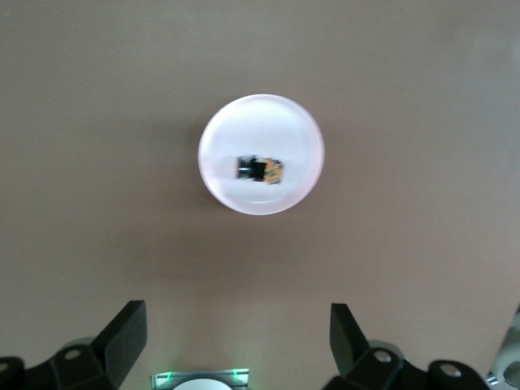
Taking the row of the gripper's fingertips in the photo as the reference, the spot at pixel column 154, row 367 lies below it.
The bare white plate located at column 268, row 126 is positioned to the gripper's right.
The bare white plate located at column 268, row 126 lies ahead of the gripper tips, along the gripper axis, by 32 cm.
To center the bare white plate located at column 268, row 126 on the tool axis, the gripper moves 2 cm right and 13 cm up.
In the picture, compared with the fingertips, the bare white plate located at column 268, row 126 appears higher.
